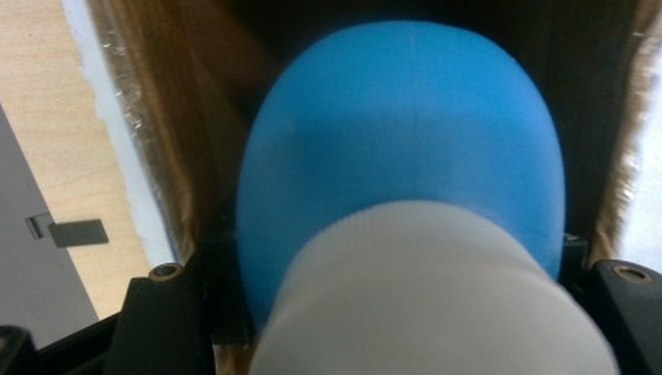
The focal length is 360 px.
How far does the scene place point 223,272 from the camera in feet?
0.295

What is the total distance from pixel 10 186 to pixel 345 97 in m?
1.318

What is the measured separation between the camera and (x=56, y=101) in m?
0.256

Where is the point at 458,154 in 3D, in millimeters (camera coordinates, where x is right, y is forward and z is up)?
(27, 75, 7)

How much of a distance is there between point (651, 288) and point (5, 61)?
1.153 feet

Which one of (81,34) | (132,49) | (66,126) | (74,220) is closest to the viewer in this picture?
(132,49)

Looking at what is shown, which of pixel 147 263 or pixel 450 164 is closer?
pixel 450 164

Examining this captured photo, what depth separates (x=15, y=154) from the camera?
0.996 meters

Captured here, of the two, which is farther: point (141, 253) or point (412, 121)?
point (141, 253)

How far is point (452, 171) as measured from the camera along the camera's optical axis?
2.97 inches

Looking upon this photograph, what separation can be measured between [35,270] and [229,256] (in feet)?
4.536

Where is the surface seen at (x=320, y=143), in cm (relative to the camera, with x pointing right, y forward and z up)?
(-0.2, 7.8, 0.9)

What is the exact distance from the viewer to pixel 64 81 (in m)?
0.250

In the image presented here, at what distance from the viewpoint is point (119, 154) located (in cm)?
25.4

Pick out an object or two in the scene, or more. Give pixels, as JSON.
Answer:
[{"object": "white cap", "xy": [430, 300]}]

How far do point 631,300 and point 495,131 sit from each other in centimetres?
4.3

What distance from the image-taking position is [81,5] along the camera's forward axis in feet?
0.727

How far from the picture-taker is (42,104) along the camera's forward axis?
0.258m
